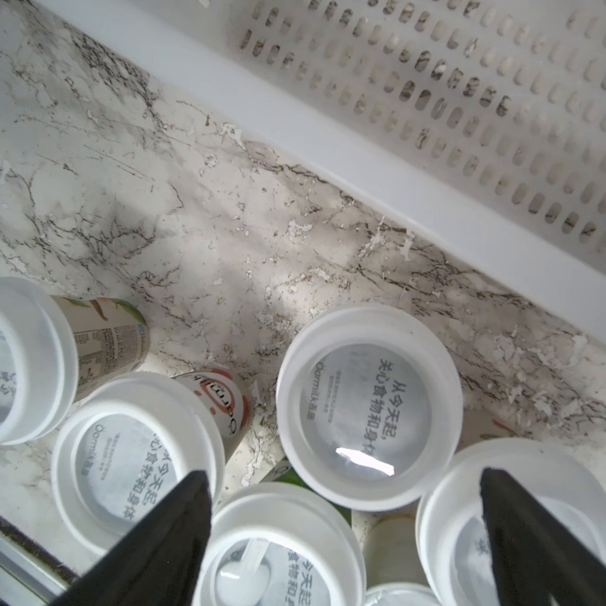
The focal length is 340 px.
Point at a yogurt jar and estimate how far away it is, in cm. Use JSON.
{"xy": [367, 394], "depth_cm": 12.4}
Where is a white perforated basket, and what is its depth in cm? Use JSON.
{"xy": [593, 142], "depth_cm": 17.1}
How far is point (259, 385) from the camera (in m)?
0.21
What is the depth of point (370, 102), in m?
0.18
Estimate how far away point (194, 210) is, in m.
0.21
